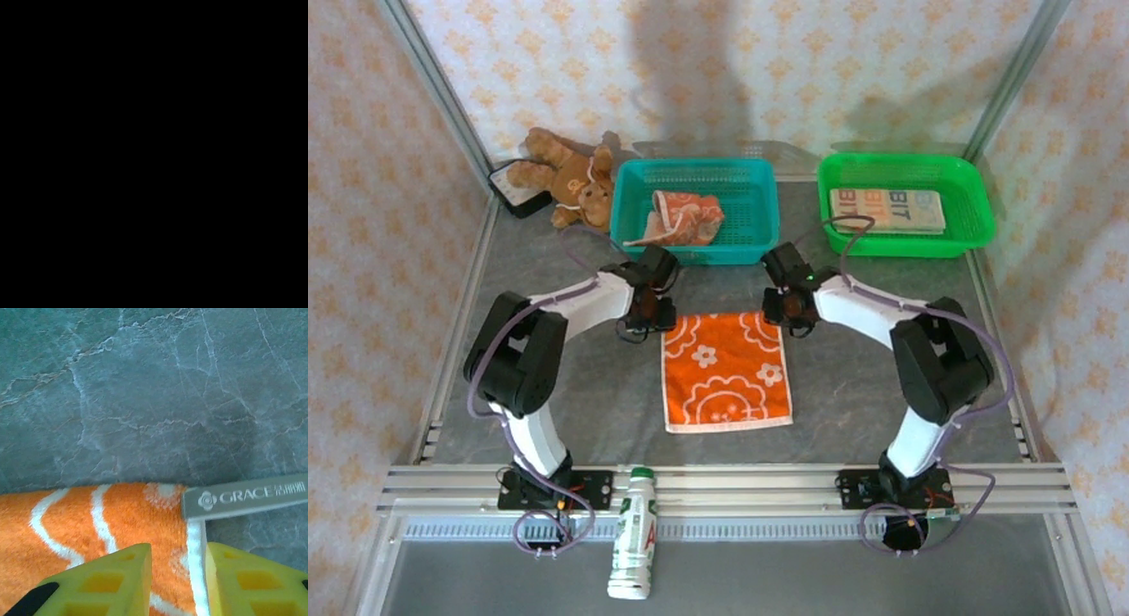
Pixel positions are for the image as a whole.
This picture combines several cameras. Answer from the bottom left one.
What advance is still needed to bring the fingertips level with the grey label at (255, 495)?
That'd be 1.1 in.
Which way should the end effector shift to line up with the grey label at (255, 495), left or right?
The grey label at (255, 495)? right.
